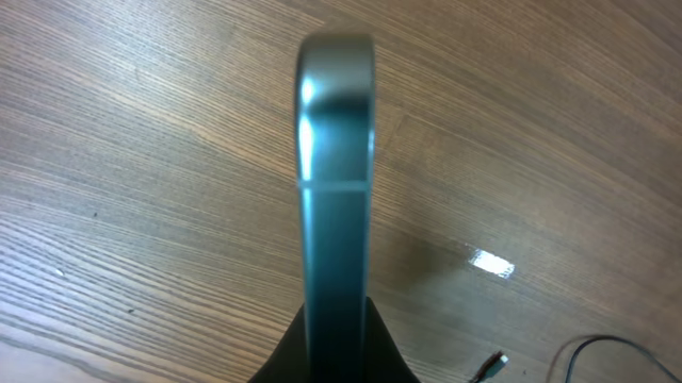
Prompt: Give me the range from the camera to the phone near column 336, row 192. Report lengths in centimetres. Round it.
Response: 5 cm.

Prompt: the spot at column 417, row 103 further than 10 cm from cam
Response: Yes.

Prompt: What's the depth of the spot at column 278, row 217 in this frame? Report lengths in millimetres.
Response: 323 mm.

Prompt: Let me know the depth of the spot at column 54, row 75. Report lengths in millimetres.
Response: 272 mm.

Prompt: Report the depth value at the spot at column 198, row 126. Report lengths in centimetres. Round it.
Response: 30 cm.

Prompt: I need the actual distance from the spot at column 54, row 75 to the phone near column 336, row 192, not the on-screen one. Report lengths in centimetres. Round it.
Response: 33 cm.

